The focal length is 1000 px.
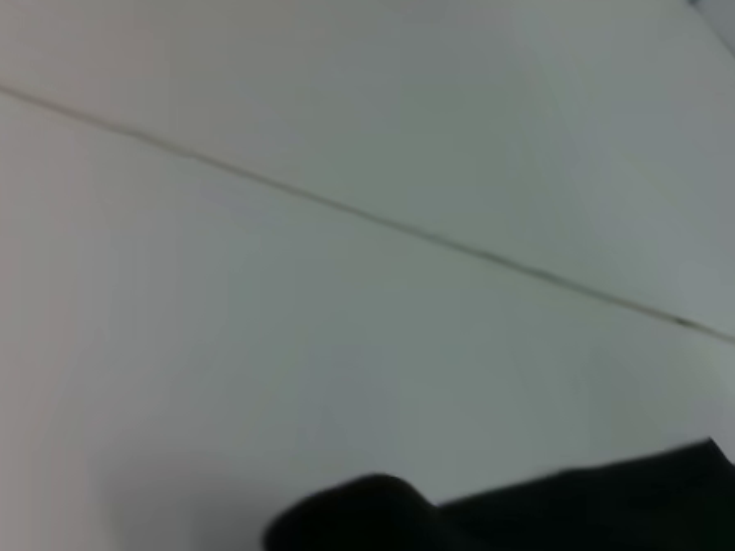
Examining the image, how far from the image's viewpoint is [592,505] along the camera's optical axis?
306mm

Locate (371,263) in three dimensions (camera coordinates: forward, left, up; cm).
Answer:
(32.8, -0.1, 0.4)

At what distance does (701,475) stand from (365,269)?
149mm

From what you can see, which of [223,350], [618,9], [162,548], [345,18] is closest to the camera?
[162,548]

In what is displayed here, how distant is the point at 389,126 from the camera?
0.405 meters

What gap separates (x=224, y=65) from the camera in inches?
13.98

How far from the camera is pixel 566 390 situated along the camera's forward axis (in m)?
0.352

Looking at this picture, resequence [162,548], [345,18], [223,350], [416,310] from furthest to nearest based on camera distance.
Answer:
[345,18]
[416,310]
[223,350]
[162,548]

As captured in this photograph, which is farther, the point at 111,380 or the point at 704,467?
the point at 704,467

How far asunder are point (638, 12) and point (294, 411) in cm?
69.5

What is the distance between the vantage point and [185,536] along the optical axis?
0.685 ft

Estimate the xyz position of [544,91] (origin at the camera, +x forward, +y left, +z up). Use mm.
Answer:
(556, -97, 101)

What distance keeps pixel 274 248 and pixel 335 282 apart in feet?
0.072

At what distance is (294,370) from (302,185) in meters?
0.086

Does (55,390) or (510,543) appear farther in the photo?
(510,543)

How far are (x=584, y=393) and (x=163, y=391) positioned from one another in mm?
177

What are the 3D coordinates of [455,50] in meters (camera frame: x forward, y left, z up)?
(0.509, -0.044, 0.112)

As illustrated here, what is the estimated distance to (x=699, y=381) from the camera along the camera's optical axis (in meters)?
0.427

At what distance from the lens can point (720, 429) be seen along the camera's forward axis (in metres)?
0.408

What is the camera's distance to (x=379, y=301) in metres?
0.316

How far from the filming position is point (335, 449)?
0.256 meters

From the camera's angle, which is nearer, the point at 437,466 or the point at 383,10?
the point at 437,466

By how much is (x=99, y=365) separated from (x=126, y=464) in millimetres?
26
